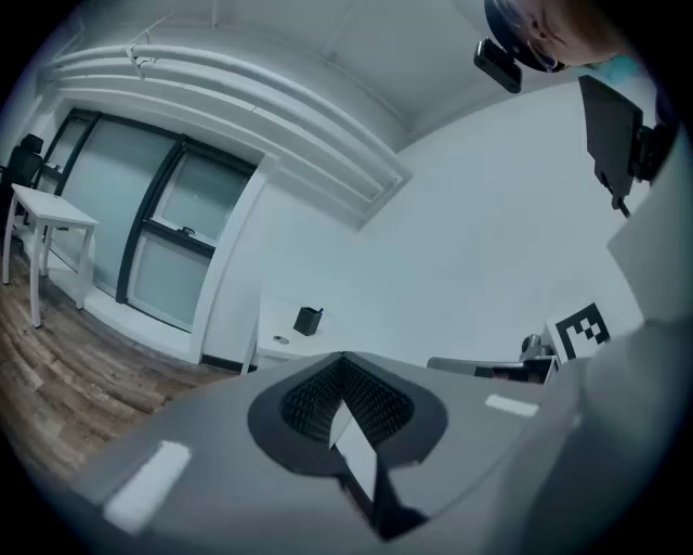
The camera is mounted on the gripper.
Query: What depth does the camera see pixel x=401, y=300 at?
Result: Approx. 92.1 centimeters
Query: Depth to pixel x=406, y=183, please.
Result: Approx. 124.0 centimeters
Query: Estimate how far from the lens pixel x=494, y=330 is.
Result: Approx. 49.3 centimeters
